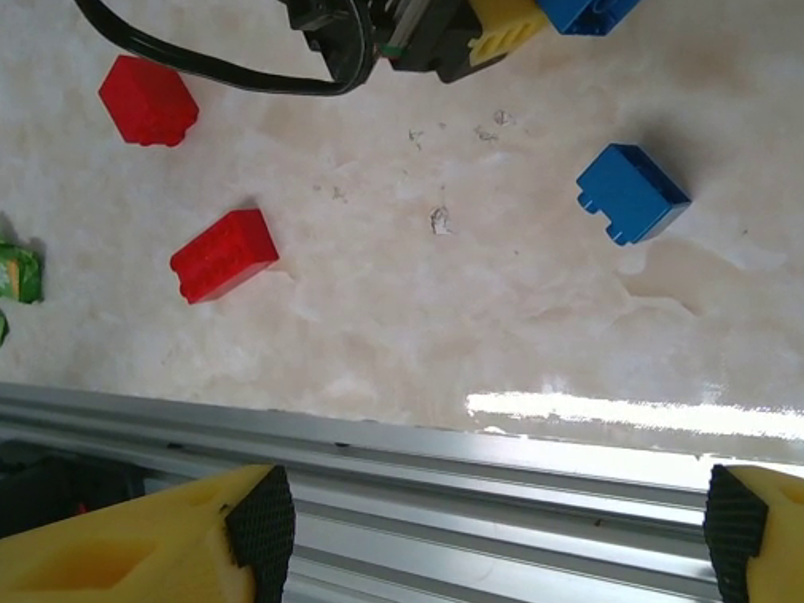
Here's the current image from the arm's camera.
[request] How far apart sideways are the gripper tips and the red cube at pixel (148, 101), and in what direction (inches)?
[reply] 7.5 inches left
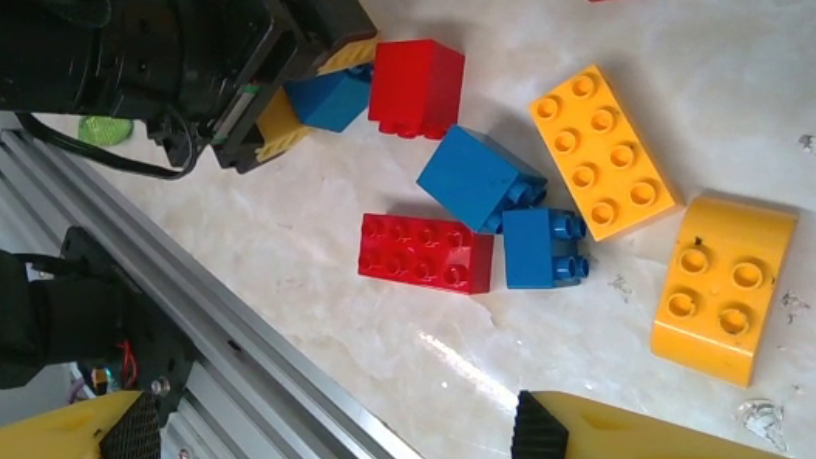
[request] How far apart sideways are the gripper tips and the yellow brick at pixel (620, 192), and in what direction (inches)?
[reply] 4.3 inches right
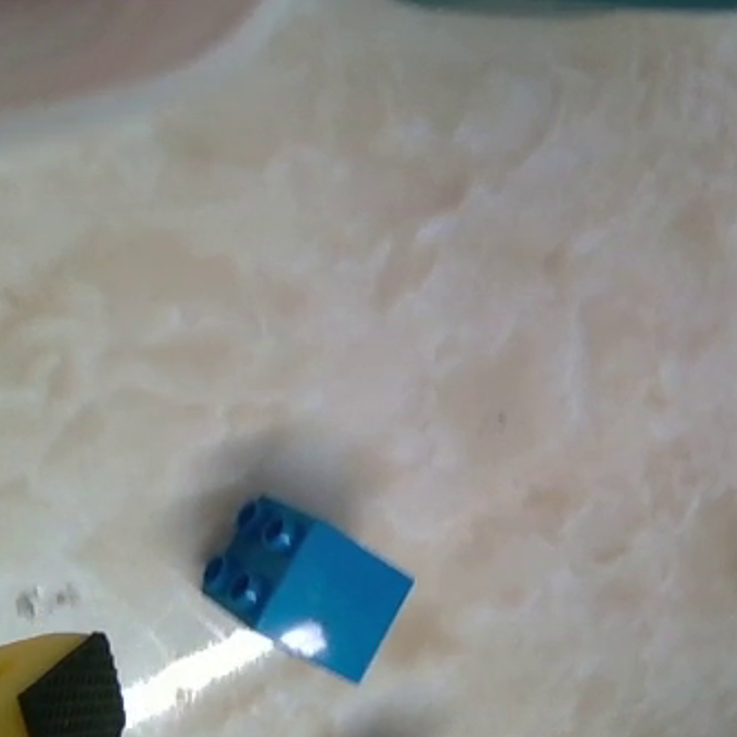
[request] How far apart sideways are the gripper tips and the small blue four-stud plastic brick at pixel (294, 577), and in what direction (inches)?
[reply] 1.6 inches left
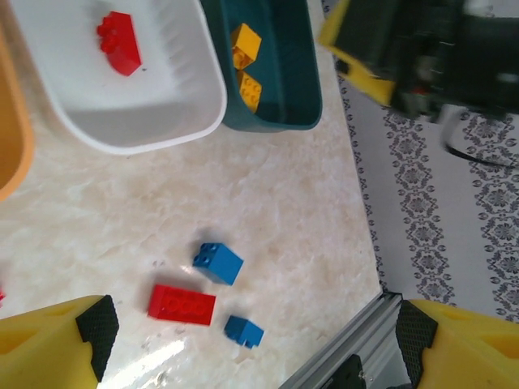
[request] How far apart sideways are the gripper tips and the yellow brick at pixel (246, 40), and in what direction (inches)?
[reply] 0.5 inches left
